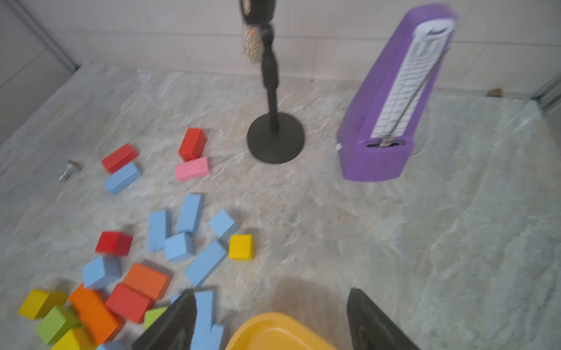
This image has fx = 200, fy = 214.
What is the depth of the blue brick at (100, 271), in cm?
27.7
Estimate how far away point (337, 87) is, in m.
0.46
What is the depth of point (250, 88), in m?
0.49
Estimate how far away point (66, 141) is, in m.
0.47
